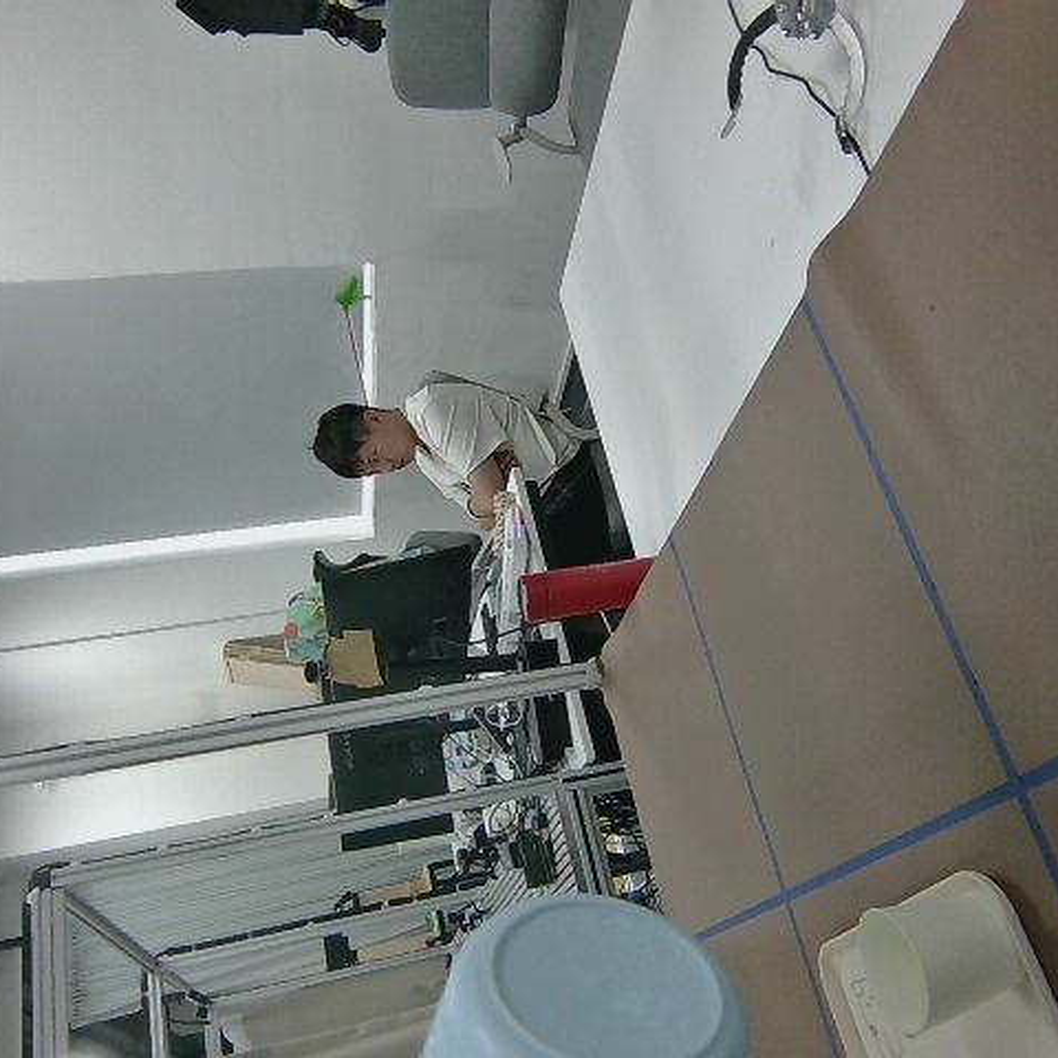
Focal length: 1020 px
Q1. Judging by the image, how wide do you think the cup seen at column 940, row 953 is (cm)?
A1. 9.7 centimeters

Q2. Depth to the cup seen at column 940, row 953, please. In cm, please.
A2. 61.9 centimeters

